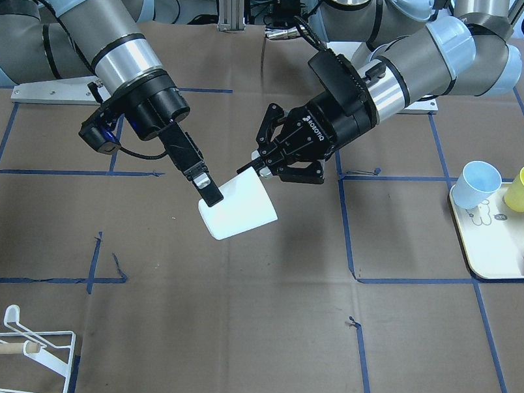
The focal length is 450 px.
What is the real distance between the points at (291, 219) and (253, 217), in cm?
36.4
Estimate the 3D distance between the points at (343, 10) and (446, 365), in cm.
70.3
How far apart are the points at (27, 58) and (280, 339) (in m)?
0.586
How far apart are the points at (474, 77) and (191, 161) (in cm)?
44.2
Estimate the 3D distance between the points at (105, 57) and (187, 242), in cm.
43.1
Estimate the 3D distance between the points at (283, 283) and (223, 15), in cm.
71.9
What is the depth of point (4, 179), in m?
0.942
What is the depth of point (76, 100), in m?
1.043
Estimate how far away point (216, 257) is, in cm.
87.2
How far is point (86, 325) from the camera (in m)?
0.799
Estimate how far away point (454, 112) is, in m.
1.093
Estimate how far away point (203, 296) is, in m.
0.834
